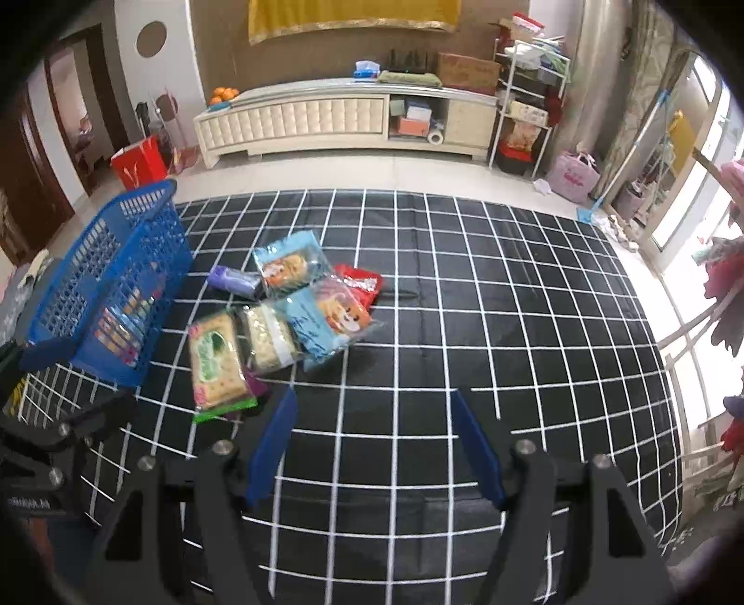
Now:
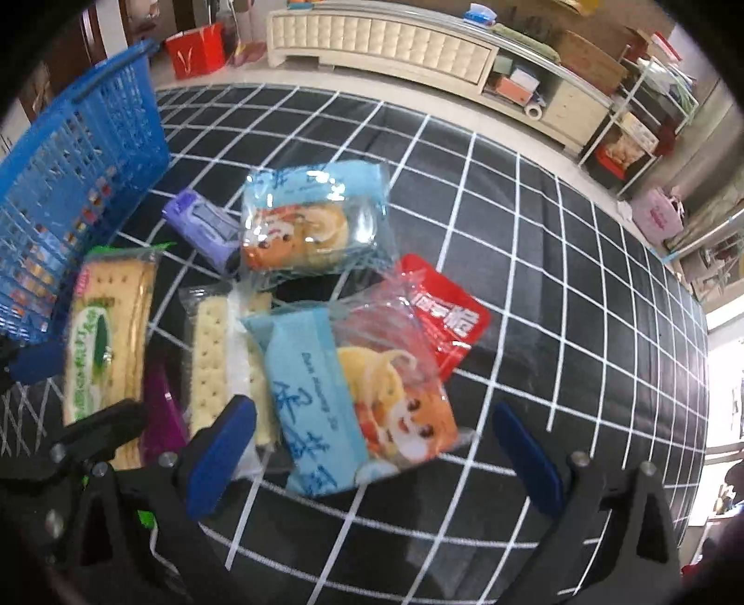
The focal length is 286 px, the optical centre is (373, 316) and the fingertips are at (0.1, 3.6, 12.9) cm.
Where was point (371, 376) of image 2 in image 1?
[328, 305]
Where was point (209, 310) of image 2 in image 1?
[253, 313]
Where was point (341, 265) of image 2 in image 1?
[308, 277]
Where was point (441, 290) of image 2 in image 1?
[356, 274]
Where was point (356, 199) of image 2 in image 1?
[306, 248]
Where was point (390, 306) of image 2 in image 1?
[330, 281]
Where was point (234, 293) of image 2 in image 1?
[262, 304]
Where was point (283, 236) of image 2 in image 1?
[280, 270]
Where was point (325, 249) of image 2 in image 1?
[299, 271]
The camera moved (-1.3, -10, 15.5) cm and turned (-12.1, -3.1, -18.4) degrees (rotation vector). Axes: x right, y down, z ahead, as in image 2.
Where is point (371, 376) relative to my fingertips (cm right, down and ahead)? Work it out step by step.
Same point in image 1: (328, 305)
Lens distortion: small
Without the rotation = (328, 305) rotated by (12.1, 3.1, 18.4) degrees = (358, 233)
Disparity in y = 233 - 376 = -143 px
Pixels from centre = 233 - 316 = -83 px
Depth = (focal length · move down - pixels from centre · move ahead) / disparity = (286 · (-10) - (-83) · 15.5) / (-143) = (-2860 - (-1286.5)) / (-143) = -1573.5 / (-143) = 11.0 cm
Right of the camera = (x - centre x) · depth / focal length = (371 - 373) · 11.0 / 286 = -0.1 cm
Down from the camera = (y - centre y) · depth / focal length = (376 - 316) · 11.0 / 286 = 2.3 cm
Offset = (right, down, depth) - fingertips = (-0.1, 2.3, 11.0) - (0.1, 3.6, 12.9) = (-0.2, -1.3, -1.9) cm
Is that point where the fingertips would close? maybe
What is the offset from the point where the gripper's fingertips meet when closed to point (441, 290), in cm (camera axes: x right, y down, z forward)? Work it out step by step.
Same point in image 1: (356, 274)
Lens distortion: small
Without the rotation = (356, 274) rotated by (12.1, 3.1, 18.4) degrees = (396, 209)
Disparity in y = 209 - 290 = -81 px
Pixels from centre = 209 - 316 = -107 px
Depth = (focal length · move down - pixels from centre · move ahead) / disparity = (286 · (-10) - (-107) · 15.5) / (-81) = (-2860 - (-1658.5)) / (-81) = -1201.5 / (-81) = 14.8 cm
Right of the camera = (x - centre x) · depth / focal length = (441 - 373) · 14.8 / 286 = 3.5 cm
Down from the camera = (y - centre y) · depth / focal length = (290 - 316) · 14.8 / 286 = -1.3 cm
Offset = (right, down, depth) - fingertips = (3.5, -1.3, 14.8) - (0.1, 3.6, 12.9) = (3.4, -4.9, 1.9) cm
Is that point where the fingertips would close? no
